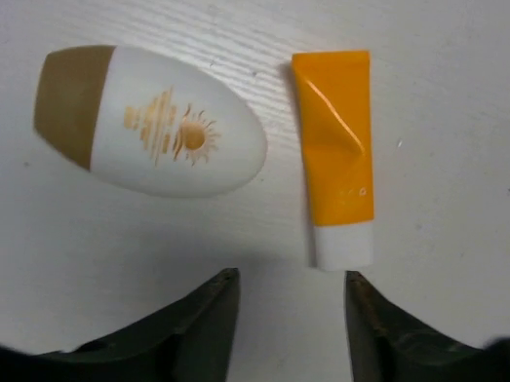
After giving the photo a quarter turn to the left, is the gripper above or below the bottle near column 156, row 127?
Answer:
above
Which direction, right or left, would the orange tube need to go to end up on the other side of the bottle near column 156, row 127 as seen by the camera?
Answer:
left
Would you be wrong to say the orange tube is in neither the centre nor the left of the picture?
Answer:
no
